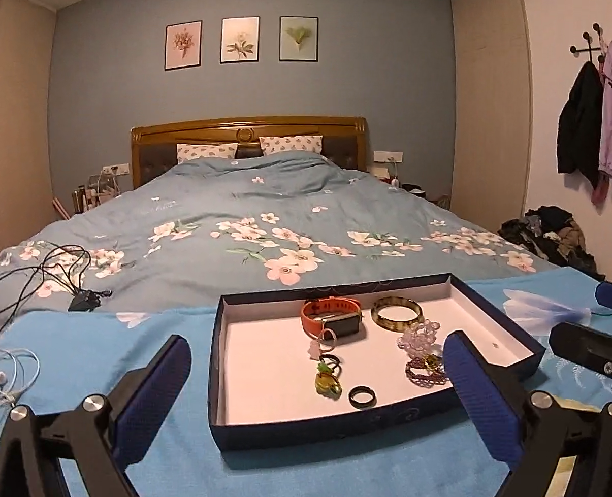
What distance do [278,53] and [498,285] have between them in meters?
2.290

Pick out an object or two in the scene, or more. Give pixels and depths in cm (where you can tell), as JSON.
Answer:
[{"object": "amber bangle", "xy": [397, 313]}, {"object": "black ring", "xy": [362, 397]}, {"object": "dark blue tray", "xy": [218, 376], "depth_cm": 23.4}, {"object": "orange watch", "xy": [331, 314]}, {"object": "purple bead bracelet", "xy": [425, 371]}, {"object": "pink ring", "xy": [326, 338]}]

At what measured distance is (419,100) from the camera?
7.487 feet

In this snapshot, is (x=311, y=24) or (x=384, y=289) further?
(x=311, y=24)

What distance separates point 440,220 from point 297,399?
1.039 m

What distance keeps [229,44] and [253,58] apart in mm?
227

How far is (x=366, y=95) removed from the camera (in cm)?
222.6

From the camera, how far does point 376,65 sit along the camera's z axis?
7.039 ft

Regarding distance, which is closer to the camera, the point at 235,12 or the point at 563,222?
the point at 563,222

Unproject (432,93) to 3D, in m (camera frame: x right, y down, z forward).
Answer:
(1.069, -1.319, 2.268)

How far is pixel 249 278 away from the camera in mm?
562

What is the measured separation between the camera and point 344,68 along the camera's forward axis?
213.4cm

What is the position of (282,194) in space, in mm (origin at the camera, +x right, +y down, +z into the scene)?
(-113, -253, 1455)

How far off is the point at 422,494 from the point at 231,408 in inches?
6.27

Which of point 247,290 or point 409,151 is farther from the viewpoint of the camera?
point 409,151

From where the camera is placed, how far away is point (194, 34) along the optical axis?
1.882 metres

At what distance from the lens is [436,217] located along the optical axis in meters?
1.134

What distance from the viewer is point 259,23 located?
75.80 inches
